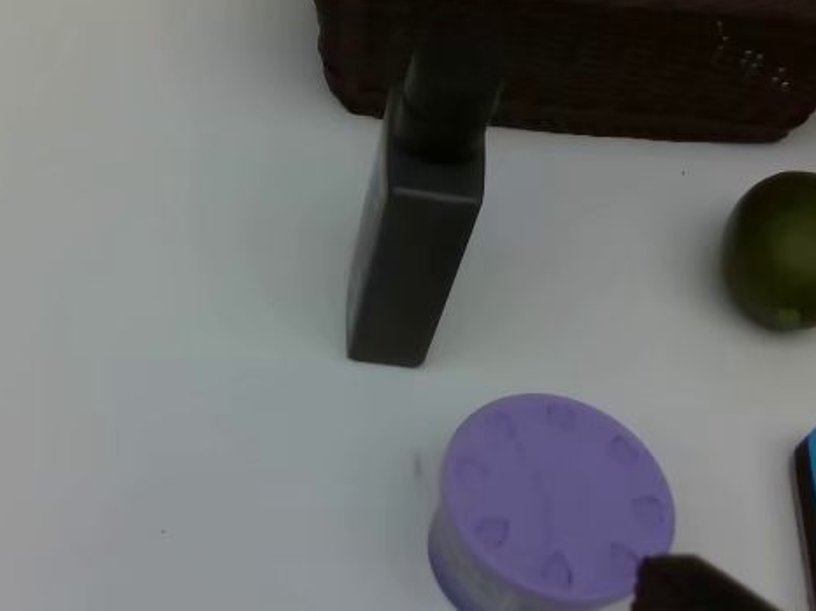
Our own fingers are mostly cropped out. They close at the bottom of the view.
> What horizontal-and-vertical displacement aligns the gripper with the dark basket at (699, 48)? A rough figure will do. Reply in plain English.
The planar move that aligns the end effector with the dark basket at (699, 48) is 19 cm to the right and 1 cm up.
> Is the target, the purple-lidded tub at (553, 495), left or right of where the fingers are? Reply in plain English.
Aligning the TCP with the purple-lidded tub at (553, 495) requires a shift to the right.
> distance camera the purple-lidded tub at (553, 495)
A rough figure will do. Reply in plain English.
The distance from the camera to the purple-lidded tub at (553, 495) is 35 cm.
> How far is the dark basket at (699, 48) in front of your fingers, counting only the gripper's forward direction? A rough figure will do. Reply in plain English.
The gripper's remaining advance to be level with the dark basket at (699, 48) is 38 cm.
